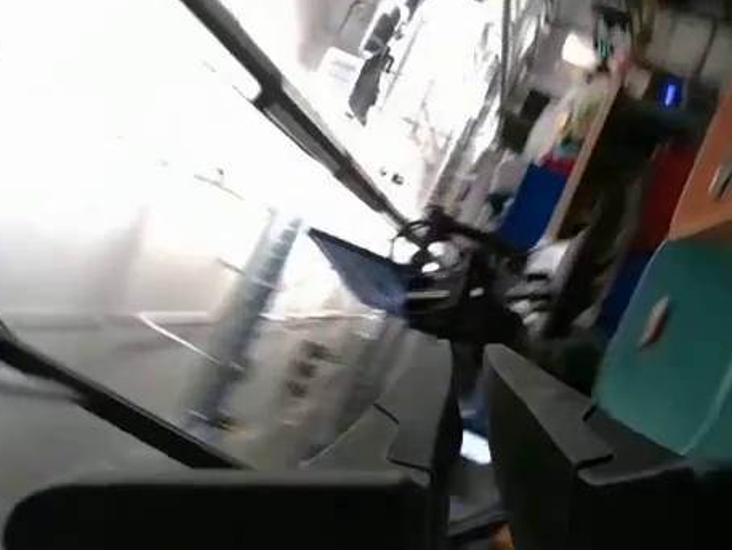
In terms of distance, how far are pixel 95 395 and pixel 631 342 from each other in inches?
31.11

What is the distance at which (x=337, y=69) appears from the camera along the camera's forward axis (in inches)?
156.57

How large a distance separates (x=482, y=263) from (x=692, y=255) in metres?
0.218

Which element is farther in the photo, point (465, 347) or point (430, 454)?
point (465, 347)

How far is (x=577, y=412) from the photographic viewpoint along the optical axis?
0.231 feet

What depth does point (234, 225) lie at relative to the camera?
3.829 m

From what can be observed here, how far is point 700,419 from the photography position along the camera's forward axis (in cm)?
48.2

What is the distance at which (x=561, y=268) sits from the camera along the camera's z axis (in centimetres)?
112.9

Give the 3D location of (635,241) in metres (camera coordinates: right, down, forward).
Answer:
(1.439, -0.180, 2.644)

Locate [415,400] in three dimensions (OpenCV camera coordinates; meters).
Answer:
(0.007, 0.018, 0.077)

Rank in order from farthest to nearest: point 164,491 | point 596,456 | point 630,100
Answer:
point 630,100, point 596,456, point 164,491

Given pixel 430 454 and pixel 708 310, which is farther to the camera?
pixel 708 310

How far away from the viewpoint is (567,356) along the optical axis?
2.315ft

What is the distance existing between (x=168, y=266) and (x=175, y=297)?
278 mm

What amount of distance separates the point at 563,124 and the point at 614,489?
9.585 ft

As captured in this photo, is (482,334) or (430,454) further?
(482,334)

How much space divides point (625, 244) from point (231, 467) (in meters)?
2.510

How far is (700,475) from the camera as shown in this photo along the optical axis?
37 mm

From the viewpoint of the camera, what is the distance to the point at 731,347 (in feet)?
1.618

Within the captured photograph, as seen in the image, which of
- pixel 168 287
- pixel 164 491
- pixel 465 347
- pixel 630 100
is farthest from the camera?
pixel 168 287

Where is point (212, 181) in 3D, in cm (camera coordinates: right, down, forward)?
(-97.3, -59.5, 344.1)

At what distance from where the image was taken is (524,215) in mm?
2633
